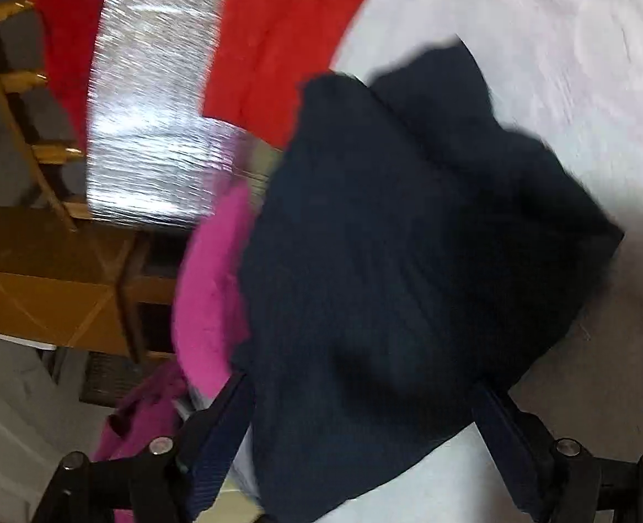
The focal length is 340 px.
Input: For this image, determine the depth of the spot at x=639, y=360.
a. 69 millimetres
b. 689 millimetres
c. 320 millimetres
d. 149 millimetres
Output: a. 69 millimetres
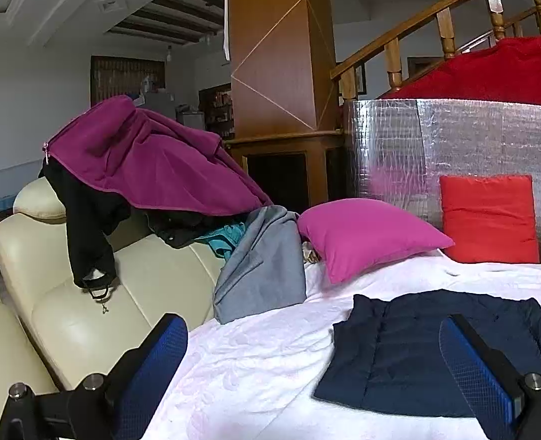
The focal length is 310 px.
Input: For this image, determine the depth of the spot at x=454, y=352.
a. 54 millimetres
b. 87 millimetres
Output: b. 87 millimetres
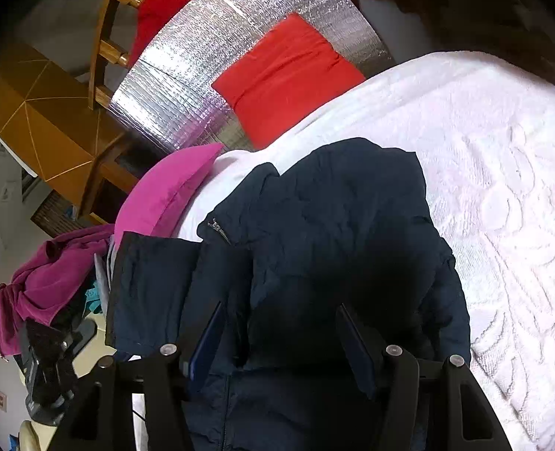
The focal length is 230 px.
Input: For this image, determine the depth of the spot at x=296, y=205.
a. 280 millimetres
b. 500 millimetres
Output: a. 280 millimetres
